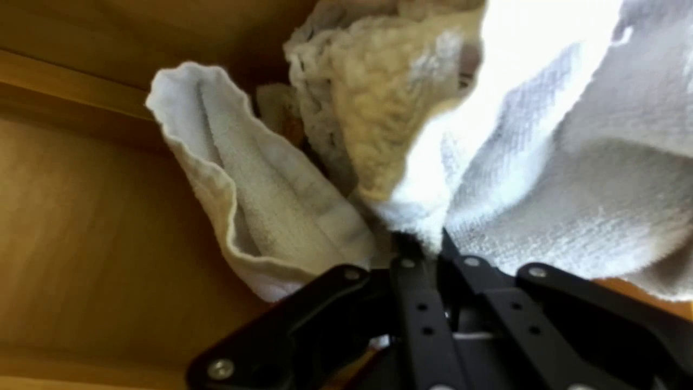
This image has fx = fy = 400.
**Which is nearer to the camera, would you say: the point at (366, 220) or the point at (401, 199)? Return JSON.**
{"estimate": "point at (401, 199)"}

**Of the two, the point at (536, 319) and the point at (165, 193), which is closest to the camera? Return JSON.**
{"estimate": "point at (536, 319)"}

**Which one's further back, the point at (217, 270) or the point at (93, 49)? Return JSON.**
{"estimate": "point at (217, 270)"}

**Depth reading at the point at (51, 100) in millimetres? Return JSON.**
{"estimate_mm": 210}

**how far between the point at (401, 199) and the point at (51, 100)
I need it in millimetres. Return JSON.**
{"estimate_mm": 199}

